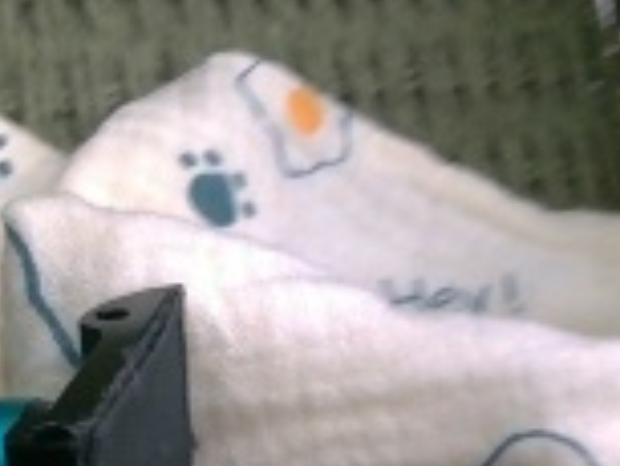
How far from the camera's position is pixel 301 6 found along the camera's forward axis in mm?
213

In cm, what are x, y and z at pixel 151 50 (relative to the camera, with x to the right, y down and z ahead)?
(-3.4, -4.0, 19.8)

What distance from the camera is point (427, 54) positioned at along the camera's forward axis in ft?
0.718

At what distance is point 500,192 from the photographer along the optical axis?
8.07 inches

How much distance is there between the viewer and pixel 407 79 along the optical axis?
0.215m

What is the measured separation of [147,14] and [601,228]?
11.5 centimetres

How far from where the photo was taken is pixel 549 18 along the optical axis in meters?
0.233

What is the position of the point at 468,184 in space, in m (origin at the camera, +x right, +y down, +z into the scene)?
(0.036, -0.011, 0.201)

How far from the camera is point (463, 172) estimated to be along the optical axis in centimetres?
20.5

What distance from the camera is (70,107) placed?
7.42 inches

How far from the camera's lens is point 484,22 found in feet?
0.744

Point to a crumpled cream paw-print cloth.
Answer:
[382,435]
